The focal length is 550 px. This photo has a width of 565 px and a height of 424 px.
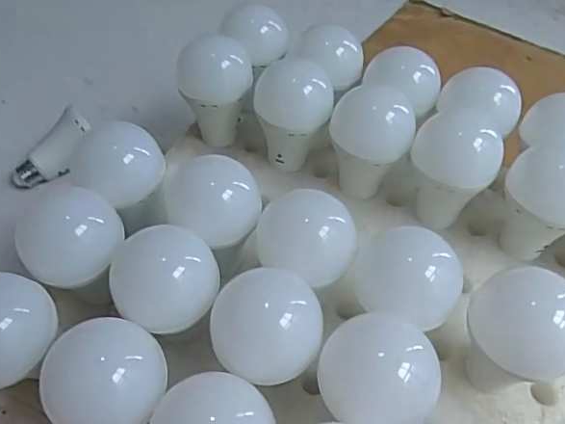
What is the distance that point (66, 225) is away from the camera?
346 millimetres

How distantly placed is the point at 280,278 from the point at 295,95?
0.597 feet

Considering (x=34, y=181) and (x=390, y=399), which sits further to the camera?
(x=34, y=181)

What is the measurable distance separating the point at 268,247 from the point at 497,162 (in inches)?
7.41

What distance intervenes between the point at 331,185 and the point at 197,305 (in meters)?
0.201

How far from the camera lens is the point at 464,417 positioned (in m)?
0.365

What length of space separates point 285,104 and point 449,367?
0.769 feet

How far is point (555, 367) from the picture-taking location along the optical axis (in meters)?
0.312

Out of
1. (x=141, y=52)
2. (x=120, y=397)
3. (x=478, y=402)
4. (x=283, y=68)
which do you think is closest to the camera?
(x=120, y=397)

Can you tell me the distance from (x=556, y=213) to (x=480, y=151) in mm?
68

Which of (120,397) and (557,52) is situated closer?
(120,397)

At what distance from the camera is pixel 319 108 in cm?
44.8

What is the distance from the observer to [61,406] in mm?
280

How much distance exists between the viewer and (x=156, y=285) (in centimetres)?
32.4

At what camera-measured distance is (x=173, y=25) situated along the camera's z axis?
2.651ft

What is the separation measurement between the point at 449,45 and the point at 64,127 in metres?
0.513

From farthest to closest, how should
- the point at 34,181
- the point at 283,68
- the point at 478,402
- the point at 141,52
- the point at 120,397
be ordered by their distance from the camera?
the point at 141,52 > the point at 34,181 > the point at 283,68 > the point at 478,402 > the point at 120,397

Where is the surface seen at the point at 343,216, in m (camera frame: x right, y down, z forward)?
(0.040, 0.003, 0.363)

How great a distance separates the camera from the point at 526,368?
1.034 feet

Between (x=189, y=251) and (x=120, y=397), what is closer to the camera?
(x=120, y=397)

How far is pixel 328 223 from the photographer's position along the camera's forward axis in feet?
1.173

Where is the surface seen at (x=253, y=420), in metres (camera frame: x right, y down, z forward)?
(-0.015, 0.107, 0.282)

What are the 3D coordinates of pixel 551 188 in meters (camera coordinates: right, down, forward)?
(0.192, -0.017, 0.397)
